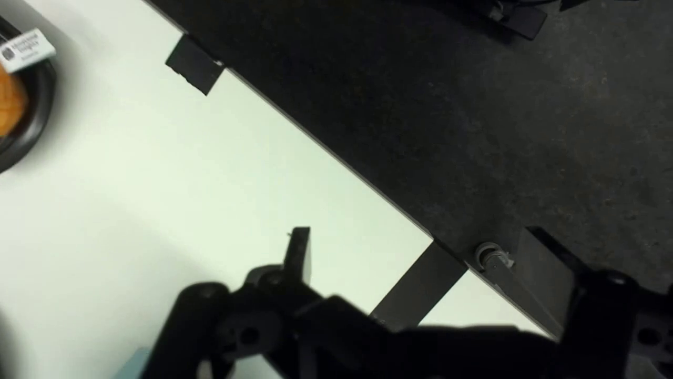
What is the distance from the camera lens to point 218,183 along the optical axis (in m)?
0.400

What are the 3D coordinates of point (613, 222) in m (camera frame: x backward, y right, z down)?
(-1.161, 0.830, 0.096)

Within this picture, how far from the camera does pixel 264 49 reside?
3.816 feet

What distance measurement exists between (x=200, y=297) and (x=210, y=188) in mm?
313

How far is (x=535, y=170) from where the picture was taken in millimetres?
1145

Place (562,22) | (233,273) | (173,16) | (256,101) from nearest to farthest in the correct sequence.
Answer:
(256,101)
(233,273)
(562,22)
(173,16)

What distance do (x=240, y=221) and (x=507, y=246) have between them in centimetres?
101.8

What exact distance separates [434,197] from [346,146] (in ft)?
1.026

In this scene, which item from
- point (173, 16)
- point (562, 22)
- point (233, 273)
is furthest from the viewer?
point (173, 16)

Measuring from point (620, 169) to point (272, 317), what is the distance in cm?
132.3

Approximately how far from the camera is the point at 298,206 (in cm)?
39.9

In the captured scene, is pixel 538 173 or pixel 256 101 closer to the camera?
pixel 256 101

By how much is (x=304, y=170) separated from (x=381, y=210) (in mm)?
89

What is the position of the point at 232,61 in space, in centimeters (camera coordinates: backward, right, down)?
(-118.1, -32.2, -39.7)

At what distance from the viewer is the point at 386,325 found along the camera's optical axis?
0.427 metres

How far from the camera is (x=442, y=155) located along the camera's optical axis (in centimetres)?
116.0

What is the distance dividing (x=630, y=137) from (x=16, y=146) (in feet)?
4.473

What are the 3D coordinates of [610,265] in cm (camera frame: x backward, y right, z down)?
(-118.9, 84.0, 22.9)

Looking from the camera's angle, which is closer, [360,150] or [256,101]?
[256,101]

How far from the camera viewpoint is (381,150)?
117.6 centimetres

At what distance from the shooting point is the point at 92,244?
0.423m

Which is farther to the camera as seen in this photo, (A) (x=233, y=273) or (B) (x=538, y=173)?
(B) (x=538, y=173)

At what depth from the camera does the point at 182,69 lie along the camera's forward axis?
0.377 m
